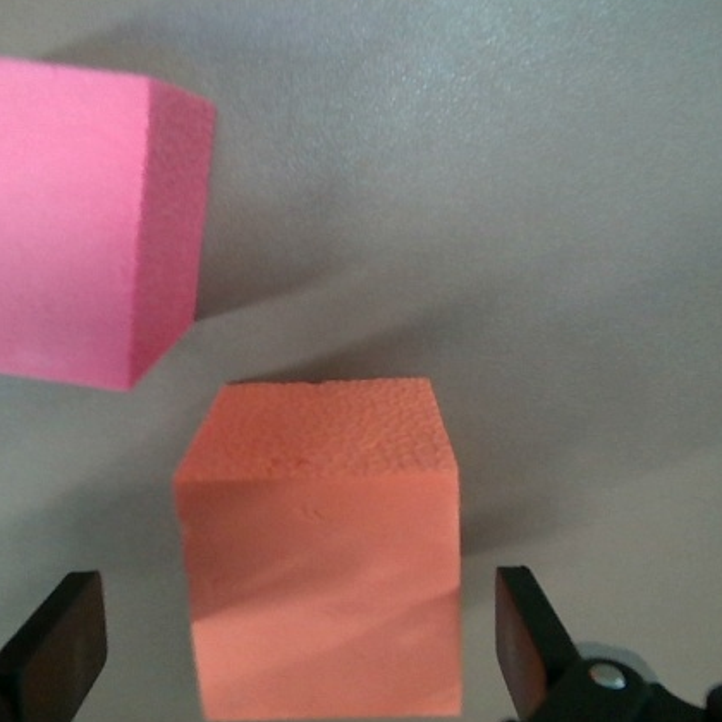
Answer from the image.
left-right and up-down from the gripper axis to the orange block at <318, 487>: 0.5 centimeters to the right, 3.2 centimeters up
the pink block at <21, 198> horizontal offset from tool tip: 4.9 centimeters to the left
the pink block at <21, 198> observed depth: 12.2 centimeters
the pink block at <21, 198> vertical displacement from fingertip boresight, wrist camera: 8.9 centimeters up
